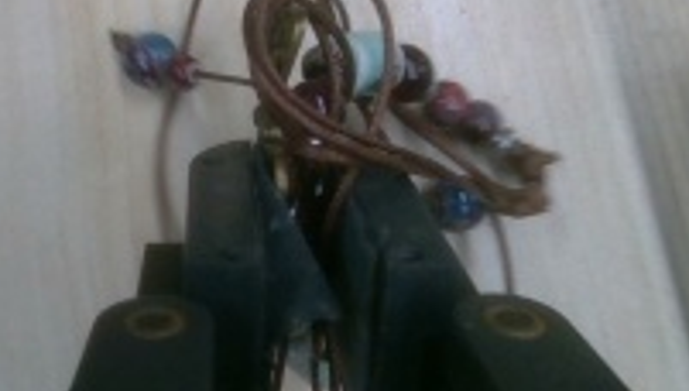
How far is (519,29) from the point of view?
0.467ft

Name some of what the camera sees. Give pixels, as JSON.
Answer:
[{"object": "beaded cord necklace", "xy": [334, 94]}]

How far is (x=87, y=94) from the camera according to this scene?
13.0 cm

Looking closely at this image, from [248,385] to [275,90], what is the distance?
0.04m

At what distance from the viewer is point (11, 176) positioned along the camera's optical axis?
0.417 ft

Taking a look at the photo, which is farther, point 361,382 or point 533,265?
point 533,265

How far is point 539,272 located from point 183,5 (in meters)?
0.08

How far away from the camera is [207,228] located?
0.274 ft

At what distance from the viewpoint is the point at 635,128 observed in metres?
0.14

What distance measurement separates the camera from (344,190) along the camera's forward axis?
10.0 cm

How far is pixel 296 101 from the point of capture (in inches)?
3.92

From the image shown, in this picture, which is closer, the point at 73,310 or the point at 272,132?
the point at 272,132

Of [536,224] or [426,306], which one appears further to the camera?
[536,224]

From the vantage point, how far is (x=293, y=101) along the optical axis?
9.9cm

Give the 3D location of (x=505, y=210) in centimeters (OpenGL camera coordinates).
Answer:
(2.8, -0.3, -14.0)

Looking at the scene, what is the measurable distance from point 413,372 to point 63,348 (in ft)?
0.24

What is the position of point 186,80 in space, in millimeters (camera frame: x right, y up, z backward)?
(-29, 21, -131)

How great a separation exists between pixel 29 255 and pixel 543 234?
93mm
